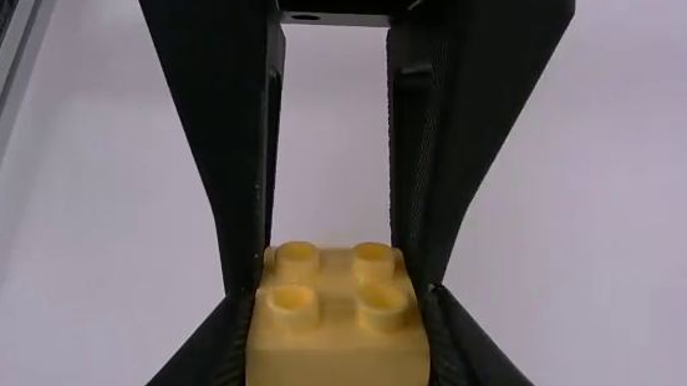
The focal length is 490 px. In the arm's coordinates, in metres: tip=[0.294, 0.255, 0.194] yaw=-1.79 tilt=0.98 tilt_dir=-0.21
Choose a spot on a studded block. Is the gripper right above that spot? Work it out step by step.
Studded block: pixel (337, 379)
Going straight down, the gripper lands at: (336, 314)
Error right in the picture ≈ 0.001 m
Error up in the picture ≈ -0.012 m
Picture right, in the arm's axes = (cos(yaw), sin(yaw)) = (cos(-1.79), sin(-1.79)) = (-0.217, -0.976)
Picture up, in the arm's axes = (-sin(yaw), cos(yaw)) = (0.976, -0.217)
Move = error right × picture right + error up × picture up = 0.001 × (-0.217, -0.976) + (-0.012) × (0.976, -0.217) = (-0.012, 0.002) m
Target = tip + move = (0.294, 0.255) + (-0.012, 0.002) = (0.282, 0.257) m
Length of the move = √((-0.012)² + 0.002²) = 0.012 m
Lined up (within 0.02 m)? 0.012 < 0.02, so yes
